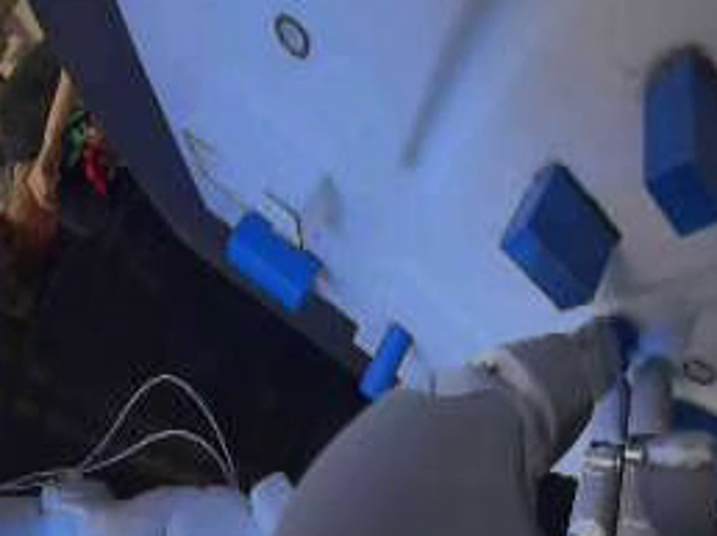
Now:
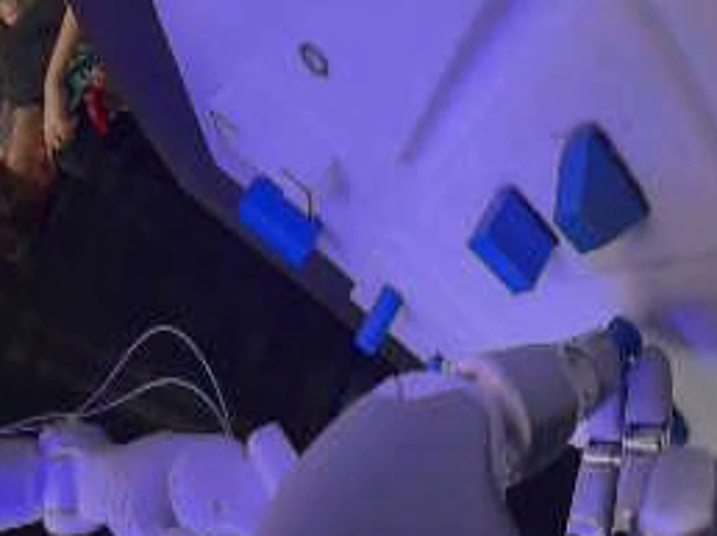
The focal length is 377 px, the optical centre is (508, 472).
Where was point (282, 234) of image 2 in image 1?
[275, 275]
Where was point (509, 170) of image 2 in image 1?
[555, 143]
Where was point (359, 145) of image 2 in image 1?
[353, 150]
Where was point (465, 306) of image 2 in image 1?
[485, 340]
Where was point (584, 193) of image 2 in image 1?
[697, 136]
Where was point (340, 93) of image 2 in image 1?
[327, 78]
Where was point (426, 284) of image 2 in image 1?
[439, 316]
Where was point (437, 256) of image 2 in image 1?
[451, 281]
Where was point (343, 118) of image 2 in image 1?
[332, 115]
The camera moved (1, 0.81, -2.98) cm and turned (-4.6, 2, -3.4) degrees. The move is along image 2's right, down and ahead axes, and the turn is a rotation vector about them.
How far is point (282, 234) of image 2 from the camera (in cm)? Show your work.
Same point in image 1: (275, 275)
Lens distortion: too large to triangulate
Depth ≈ 21.4 cm
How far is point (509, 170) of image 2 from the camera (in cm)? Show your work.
Same point in image 1: (555, 143)
Lens distortion: too large to triangulate
Depth ≈ 9.2 cm
